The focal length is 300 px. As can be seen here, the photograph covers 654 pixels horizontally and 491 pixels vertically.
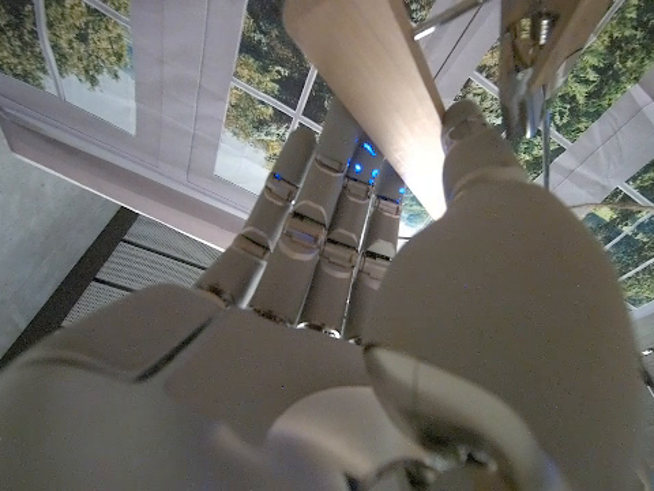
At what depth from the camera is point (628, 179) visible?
53.6 centimetres

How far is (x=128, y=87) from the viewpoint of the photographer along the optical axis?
22.90 inches

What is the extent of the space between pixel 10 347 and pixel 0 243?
1.354ft

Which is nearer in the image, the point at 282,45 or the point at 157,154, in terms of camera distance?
the point at 282,45

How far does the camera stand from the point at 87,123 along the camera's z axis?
2.127ft

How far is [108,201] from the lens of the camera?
4.574ft

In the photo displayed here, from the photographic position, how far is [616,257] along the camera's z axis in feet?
2.154

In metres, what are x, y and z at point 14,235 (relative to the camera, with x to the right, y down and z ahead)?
(-0.874, -0.025, 0.947)

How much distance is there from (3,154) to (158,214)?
39.8 centimetres

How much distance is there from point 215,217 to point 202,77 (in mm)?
305

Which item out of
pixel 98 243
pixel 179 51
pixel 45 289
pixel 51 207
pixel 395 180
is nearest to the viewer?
pixel 395 180

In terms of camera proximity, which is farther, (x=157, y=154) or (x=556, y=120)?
(x=157, y=154)

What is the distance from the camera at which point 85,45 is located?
0.543 metres

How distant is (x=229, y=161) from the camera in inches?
25.55

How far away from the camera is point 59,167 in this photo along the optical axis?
2.435ft

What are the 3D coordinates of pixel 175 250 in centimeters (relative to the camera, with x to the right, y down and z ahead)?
(-70.6, 2.3, 150.5)

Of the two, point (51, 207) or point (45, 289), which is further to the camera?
point (45, 289)

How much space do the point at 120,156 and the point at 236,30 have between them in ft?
1.252

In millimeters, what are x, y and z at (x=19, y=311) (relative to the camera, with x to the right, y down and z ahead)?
(-997, 202, 1089)

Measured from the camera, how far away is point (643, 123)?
0.472 meters

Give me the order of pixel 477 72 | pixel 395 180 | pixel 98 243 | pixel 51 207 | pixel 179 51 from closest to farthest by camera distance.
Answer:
1. pixel 395 180
2. pixel 477 72
3. pixel 179 51
4. pixel 51 207
5. pixel 98 243

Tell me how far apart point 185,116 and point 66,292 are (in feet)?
3.462

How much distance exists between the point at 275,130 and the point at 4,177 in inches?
29.76
